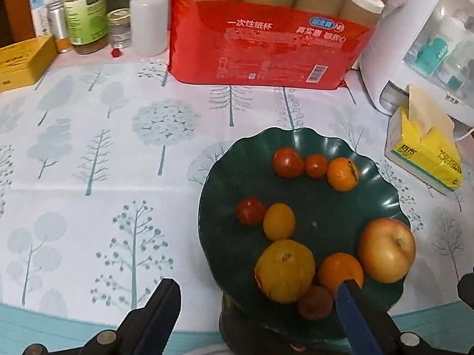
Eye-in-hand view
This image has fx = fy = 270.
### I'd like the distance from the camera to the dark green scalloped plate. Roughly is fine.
about 31 centimetres

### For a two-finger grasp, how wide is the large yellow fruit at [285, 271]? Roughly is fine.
about 5 centimetres

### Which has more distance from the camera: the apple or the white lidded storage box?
the white lidded storage box

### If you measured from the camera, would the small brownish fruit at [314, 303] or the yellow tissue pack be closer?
the small brownish fruit

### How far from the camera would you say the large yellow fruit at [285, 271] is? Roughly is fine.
about 21 centimetres

